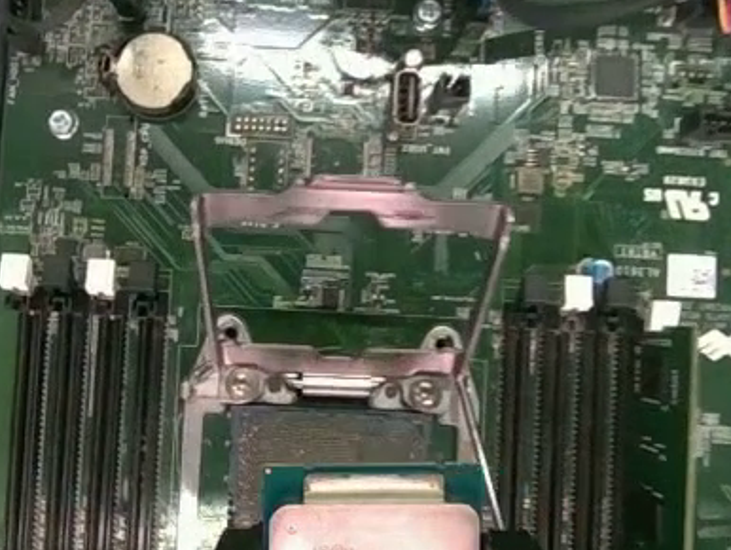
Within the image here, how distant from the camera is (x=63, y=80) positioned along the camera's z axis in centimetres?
19.6

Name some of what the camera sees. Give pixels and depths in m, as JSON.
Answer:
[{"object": "open socket", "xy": [330, 450], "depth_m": 0.191}]

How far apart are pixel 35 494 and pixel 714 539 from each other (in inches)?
7.09

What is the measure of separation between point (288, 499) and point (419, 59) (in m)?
0.113

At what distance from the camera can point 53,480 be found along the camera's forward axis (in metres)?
0.189

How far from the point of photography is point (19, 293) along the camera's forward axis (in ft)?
0.589

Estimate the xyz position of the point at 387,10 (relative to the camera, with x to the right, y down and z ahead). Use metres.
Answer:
(0.006, -0.072, 0.205)

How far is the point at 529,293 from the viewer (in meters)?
0.184

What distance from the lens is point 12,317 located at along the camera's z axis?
190 mm

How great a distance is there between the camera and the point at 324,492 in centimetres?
14.6

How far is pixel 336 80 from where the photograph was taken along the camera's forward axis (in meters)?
0.202

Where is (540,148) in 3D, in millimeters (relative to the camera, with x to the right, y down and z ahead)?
(47, -34, 205)

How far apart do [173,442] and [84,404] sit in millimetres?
25

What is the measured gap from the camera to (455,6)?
206 mm
